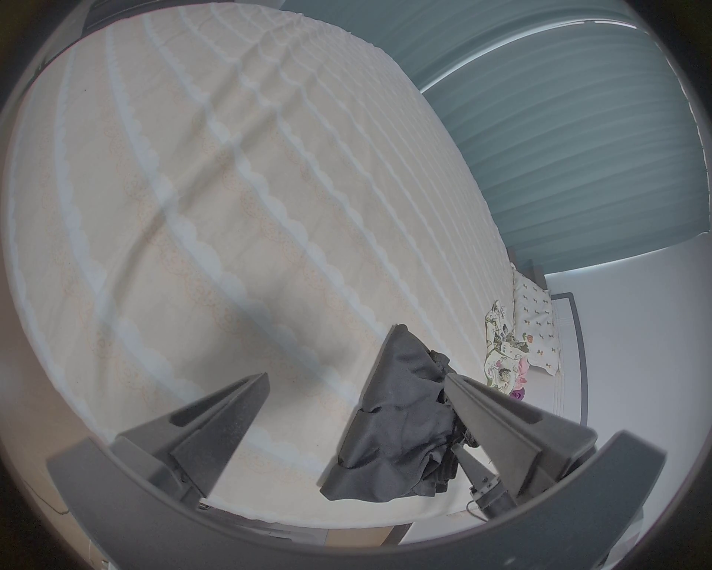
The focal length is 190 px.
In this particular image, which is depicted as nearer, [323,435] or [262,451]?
[262,451]

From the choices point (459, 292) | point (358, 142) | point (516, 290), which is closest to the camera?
point (358, 142)

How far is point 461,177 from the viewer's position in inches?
27.39

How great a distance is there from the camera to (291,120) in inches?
7.28

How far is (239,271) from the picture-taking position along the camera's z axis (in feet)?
0.44

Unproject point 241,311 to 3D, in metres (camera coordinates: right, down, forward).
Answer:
(-0.085, 0.020, 0.131)

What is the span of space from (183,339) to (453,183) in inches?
29.42

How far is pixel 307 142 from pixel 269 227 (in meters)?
0.13

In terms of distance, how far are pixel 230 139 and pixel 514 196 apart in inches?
67.06

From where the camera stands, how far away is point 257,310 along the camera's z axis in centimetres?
13.9

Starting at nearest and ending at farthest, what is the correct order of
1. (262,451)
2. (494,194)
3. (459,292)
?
(262,451), (459,292), (494,194)

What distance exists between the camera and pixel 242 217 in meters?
0.14

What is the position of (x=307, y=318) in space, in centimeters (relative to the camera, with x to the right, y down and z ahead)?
(-4.2, 3.0, 16.6)

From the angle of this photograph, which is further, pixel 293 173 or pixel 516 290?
pixel 516 290

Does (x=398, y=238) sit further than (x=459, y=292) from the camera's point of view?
No

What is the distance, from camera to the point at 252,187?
5.85 inches

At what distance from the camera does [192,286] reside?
0.359ft

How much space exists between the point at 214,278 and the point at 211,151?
0.383ft

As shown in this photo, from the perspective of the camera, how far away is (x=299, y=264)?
170 millimetres

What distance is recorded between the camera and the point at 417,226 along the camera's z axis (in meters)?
0.32

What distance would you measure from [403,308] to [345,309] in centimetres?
9.8

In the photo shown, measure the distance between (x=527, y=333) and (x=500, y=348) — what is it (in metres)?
0.63

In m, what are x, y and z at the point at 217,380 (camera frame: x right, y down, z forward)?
(-0.096, 0.066, 0.108)
